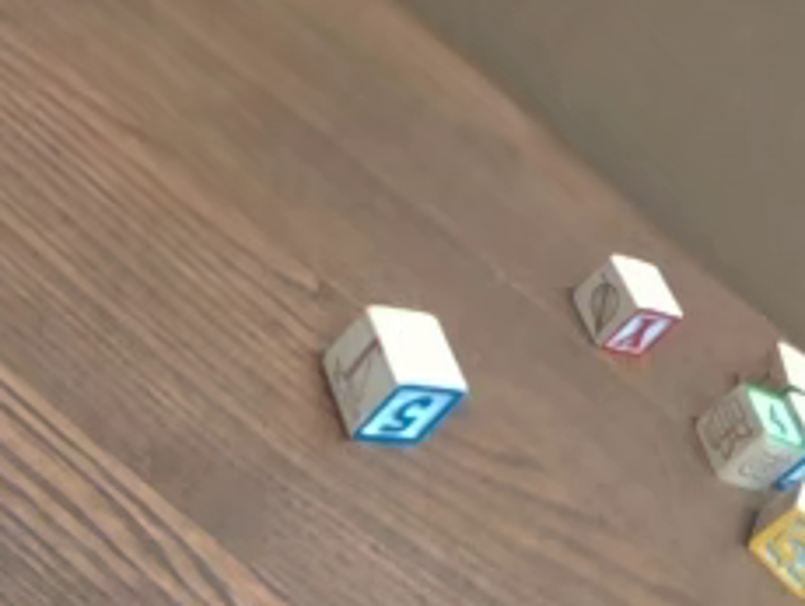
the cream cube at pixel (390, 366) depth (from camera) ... 34.7 centimeters
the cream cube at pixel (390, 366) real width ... 3.8 centimeters
